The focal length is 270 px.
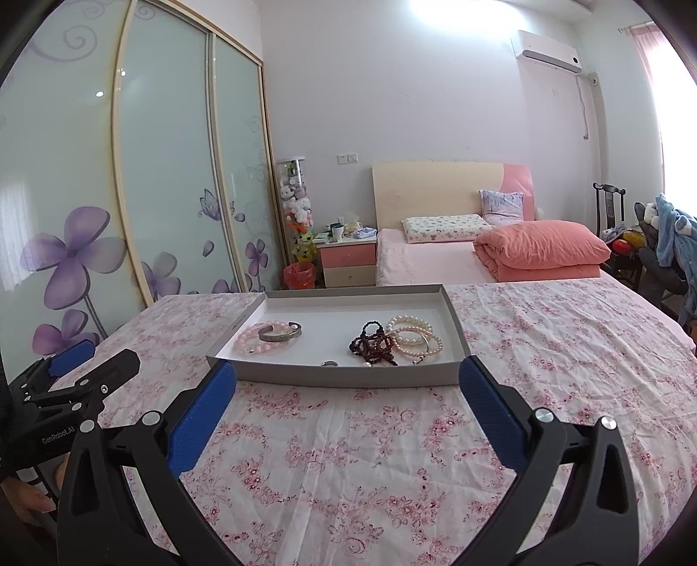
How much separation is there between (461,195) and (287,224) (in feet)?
4.982

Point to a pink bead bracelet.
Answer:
(245, 340)

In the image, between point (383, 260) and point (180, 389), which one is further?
point (383, 260)

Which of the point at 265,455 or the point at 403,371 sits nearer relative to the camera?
the point at 265,455

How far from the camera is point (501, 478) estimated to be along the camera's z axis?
150 mm

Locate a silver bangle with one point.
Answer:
[279,334]

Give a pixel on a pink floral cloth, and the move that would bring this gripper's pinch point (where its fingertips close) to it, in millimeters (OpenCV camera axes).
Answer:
(370, 456), offset (19, 117, 72)

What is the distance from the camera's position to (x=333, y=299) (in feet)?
1.555

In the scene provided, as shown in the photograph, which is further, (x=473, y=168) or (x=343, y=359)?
(x=473, y=168)

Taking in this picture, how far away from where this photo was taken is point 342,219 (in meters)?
2.338

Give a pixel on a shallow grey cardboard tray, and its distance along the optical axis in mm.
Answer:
[340, 377], 280 mm

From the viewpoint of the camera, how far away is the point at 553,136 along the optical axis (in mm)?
1738

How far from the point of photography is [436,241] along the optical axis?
5.900ft

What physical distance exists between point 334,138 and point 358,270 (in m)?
1.164

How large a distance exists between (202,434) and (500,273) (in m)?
1.330

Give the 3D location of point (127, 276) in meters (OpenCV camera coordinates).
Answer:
(-0.851, -0.023, 0.780)

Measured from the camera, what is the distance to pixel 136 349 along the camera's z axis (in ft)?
1.259

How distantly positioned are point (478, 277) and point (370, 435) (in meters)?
1.207

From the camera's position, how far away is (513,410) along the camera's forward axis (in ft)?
0.219

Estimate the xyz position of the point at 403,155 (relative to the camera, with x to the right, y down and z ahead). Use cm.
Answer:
(47.1, -108.5, 207.5)

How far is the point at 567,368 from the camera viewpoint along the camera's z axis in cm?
23.7
